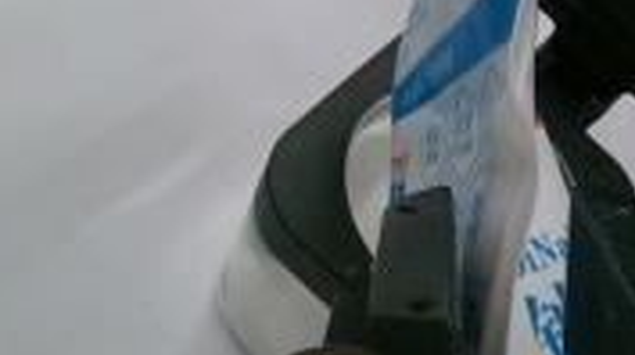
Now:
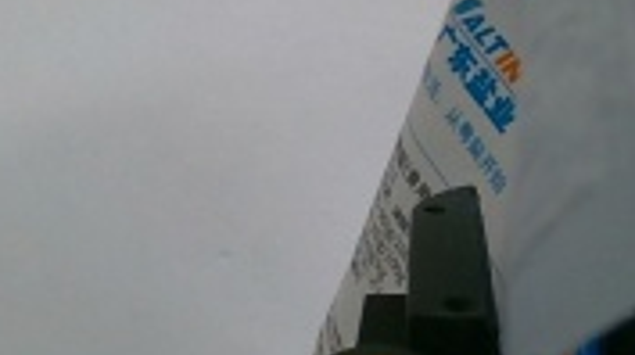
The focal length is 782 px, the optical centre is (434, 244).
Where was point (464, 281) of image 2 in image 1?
on the gripper
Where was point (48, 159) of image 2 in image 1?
out of view
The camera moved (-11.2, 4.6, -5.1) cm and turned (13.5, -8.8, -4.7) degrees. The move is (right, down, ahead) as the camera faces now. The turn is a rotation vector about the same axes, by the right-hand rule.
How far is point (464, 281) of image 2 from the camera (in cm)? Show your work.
In image 1: it moves with the camera, so can't triangulate
Depth by eye ≈ 8.7 cm
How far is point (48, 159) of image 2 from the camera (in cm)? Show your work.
In image 1: out of view, so can't triangulate
Depth by eye ≈ 23.2 cm
